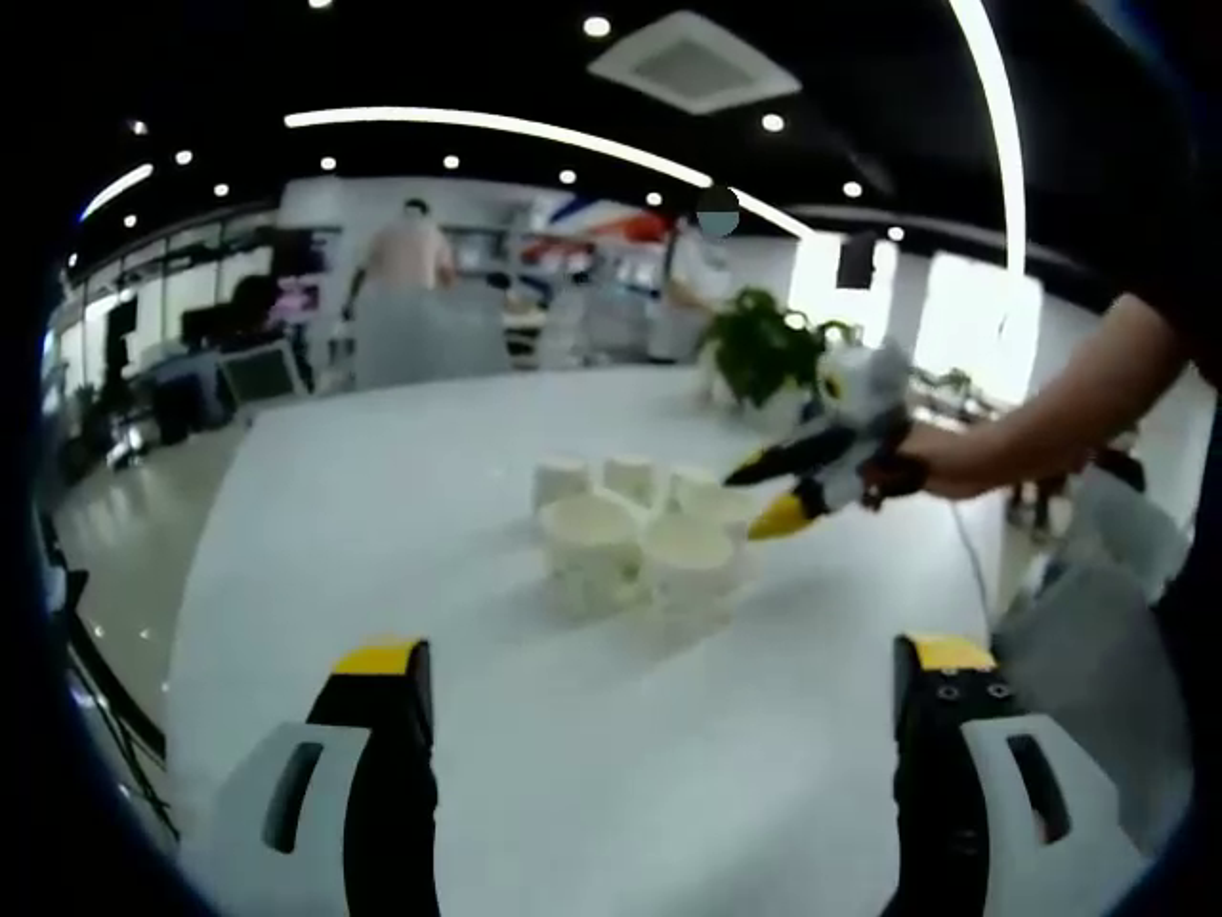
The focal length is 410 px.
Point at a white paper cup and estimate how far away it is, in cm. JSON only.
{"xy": [592, 533], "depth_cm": 29.5}
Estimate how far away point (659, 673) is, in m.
0.275
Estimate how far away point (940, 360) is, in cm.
395.0
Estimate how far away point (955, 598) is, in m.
0.373
